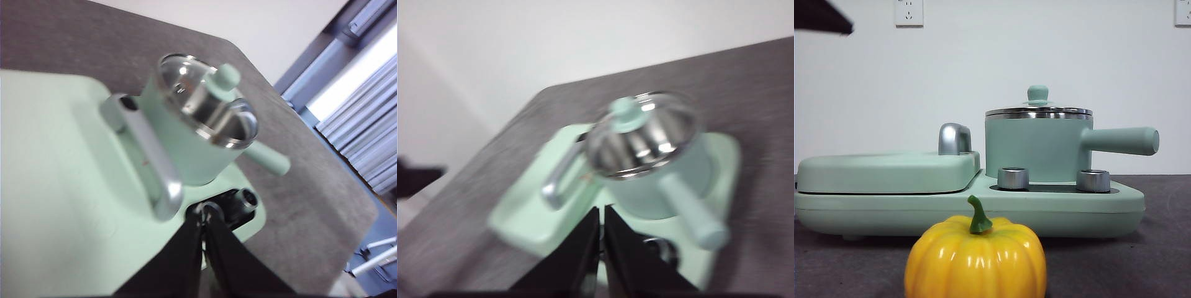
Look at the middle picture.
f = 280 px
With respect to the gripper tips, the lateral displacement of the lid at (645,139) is 5.5 centimeters to the right.
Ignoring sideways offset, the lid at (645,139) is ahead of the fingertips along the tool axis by 22.2 centimeters.
